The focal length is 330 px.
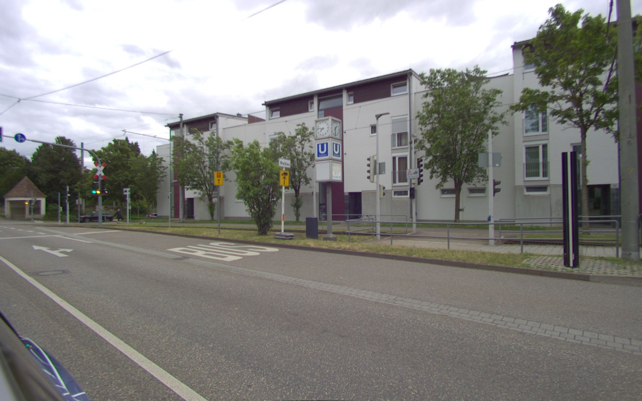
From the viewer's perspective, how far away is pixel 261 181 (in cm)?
1471

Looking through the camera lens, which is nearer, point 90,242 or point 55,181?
point 90,242

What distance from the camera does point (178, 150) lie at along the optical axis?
3204cm

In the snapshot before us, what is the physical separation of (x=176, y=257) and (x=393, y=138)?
18880 millimetres

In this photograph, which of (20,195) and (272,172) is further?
(20,195)

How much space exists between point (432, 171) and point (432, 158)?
1.23 meters

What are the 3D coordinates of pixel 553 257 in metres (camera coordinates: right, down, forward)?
(5.58, 1.34, 7.85)

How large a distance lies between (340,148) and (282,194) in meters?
3.18

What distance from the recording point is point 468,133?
18752 millimetres

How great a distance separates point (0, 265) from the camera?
901 centimetres

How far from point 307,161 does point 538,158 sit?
55.1 feet

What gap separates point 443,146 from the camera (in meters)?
19.6

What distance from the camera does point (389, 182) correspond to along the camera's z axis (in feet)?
82.6

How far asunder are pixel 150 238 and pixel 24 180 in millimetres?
47175

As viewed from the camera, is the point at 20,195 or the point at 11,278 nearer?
the point at 11,278

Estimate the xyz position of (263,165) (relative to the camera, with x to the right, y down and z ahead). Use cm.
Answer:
(-214, -134, 1370)

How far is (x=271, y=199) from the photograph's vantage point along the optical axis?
14.4m

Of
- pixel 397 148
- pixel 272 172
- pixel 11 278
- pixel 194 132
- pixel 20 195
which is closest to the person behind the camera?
pixel 11 278

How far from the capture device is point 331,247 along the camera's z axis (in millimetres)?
10536

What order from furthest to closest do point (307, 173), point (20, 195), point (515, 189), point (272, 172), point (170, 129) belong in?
point (20, 195) → point (170, 129) → point (307, 173) → point (515, 189) → point (272, 172)

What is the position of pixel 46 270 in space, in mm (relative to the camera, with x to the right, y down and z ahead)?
(-6682, 1704, 8275)

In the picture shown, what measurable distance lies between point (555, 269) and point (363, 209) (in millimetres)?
24903

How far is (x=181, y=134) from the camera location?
33.7 m
